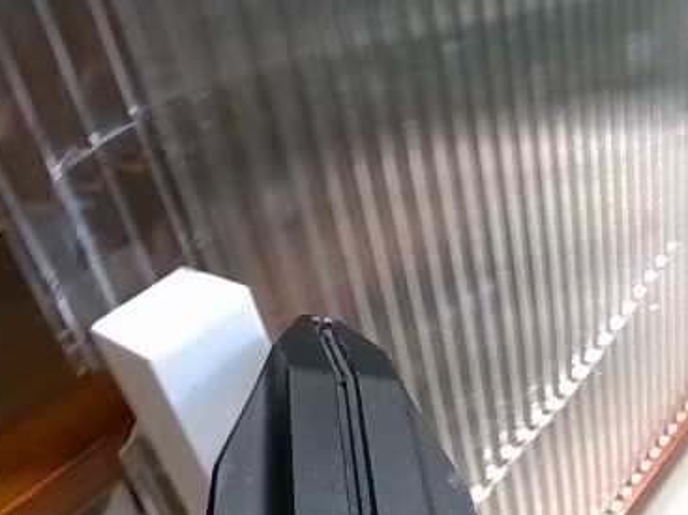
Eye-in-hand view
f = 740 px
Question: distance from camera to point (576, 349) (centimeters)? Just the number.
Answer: 20.8

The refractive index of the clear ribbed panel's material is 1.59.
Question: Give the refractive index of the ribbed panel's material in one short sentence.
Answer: The refractive index of the panel's material is 1.59.

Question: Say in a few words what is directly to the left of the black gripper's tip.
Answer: A white, box-shaped object

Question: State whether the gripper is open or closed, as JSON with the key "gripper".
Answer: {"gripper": "closed"}

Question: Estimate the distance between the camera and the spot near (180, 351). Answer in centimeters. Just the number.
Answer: 9.0

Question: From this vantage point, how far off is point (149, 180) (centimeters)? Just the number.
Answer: 11.0

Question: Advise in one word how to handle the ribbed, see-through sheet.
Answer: Gently

